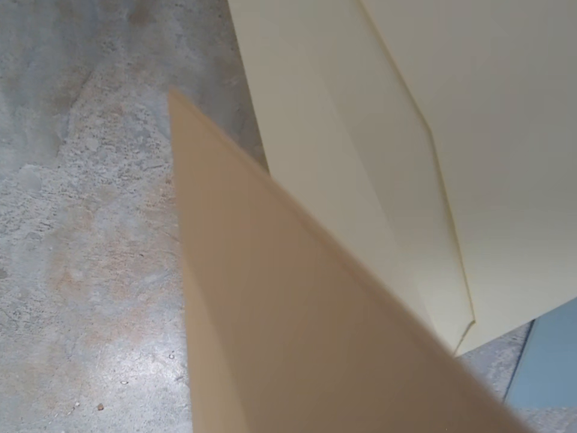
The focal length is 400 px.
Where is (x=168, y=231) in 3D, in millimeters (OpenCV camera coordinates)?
(-54, 6, 174)

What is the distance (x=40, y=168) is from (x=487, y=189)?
0.199 metres

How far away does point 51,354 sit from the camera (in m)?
0.166

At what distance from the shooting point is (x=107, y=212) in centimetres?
16.3

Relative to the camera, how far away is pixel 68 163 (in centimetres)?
15.4

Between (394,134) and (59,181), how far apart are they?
5.70 inches

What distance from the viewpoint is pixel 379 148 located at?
0.642ft

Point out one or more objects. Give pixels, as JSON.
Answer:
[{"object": "envelope", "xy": [343, 402]}]

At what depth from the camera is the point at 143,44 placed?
15.6 centimetres

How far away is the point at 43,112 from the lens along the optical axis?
0.148 m

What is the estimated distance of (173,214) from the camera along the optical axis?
0.173 m

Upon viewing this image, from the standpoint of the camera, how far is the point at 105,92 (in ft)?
0.507

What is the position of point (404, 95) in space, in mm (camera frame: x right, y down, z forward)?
(45, -45, 194)

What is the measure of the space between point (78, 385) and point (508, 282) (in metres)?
0.221

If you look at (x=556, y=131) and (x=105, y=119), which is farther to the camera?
(x=556, y=131)

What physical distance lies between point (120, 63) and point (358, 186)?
11.2 cm

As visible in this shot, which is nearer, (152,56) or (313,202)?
(152,56)
